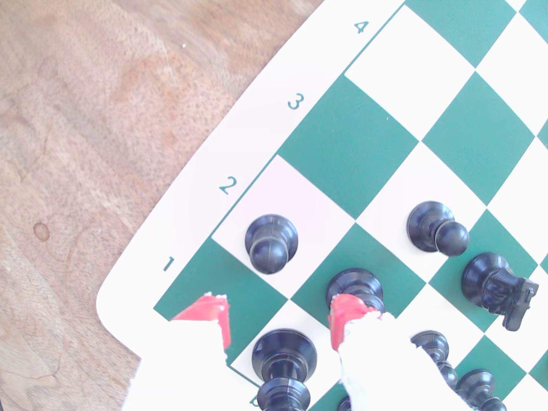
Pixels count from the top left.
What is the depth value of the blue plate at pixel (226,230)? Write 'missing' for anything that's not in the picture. missing
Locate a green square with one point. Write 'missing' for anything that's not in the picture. (346,146)
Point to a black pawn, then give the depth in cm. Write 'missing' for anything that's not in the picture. (271,245), 14.2 cm
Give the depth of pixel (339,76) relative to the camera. 16.1 cm
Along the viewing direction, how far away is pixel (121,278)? 17.2 cm
